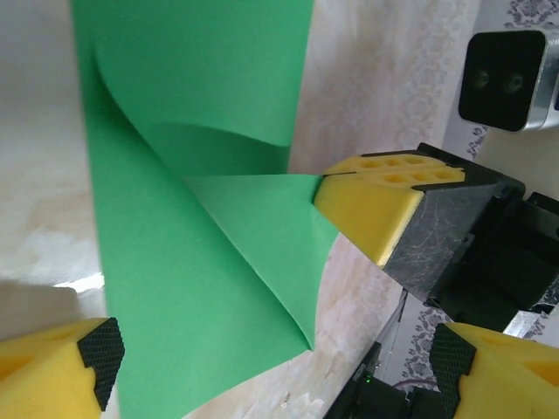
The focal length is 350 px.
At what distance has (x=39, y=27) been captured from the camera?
0.226 ft

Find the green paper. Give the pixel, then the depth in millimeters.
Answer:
(201,288), 135 millimeters

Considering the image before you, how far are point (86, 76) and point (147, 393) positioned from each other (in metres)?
0.11

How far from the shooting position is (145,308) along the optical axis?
113mm

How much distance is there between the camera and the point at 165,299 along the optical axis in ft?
0.39

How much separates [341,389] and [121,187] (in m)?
0.42

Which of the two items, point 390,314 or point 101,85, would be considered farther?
point 390,314

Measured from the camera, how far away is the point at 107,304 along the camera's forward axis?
10.1 cm

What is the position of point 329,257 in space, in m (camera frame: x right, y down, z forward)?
(0.041, 0.034, 0.254)

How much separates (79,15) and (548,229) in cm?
17.6

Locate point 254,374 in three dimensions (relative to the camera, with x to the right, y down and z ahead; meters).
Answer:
(-0.011, 0.091, 0.193)

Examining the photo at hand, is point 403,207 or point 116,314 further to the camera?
point 403,207

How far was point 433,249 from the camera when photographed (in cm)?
14.1

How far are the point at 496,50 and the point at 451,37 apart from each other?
12.52 inches

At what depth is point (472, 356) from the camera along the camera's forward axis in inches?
3.00

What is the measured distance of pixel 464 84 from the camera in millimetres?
173

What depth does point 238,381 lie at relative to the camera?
0.18 meters

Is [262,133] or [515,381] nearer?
[515,381]
